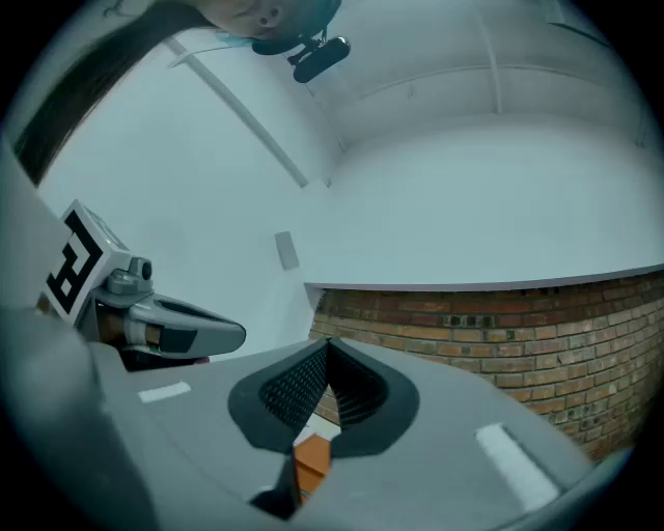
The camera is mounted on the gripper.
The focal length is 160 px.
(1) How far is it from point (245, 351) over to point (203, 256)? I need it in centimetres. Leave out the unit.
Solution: 51.2
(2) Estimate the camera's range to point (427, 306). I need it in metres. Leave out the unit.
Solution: 0.624
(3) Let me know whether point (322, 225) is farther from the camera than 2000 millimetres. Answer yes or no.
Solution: no
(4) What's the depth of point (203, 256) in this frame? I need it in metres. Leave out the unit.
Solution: 0.597
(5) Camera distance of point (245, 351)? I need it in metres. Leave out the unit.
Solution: 0.686
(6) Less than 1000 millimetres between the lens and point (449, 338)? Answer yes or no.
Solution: yes
